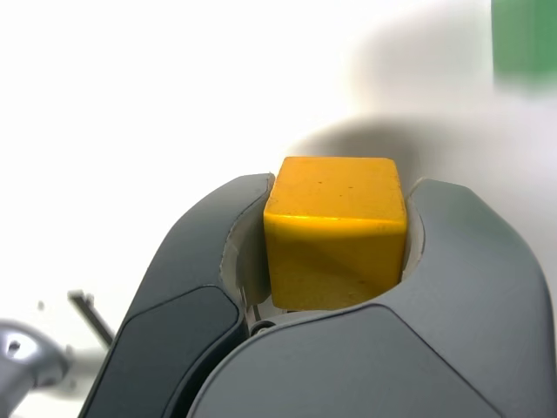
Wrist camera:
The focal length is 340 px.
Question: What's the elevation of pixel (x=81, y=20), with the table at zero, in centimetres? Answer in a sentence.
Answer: Its height is 0.0 centimetres.

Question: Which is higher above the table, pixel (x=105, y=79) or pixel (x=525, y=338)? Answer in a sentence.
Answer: Pixel (x=525, y=338) is higher.

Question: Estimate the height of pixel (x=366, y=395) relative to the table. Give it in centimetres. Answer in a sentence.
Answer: Its height is 17.3 centimetres.

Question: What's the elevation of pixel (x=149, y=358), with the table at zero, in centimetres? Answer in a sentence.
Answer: It's 16.8 centimetres up.

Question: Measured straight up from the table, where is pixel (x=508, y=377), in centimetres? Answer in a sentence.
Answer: It's 16.8 centimetres up.

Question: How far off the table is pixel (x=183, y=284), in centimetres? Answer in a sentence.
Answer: It's 15.1 centimetres up.

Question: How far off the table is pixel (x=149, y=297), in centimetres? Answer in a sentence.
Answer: Its height is 15.5 centimetres.

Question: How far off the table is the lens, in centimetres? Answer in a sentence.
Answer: It's 20.4 centimetres up.

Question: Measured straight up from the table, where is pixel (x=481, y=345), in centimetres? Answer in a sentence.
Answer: Its height is 16.3 centimetres.

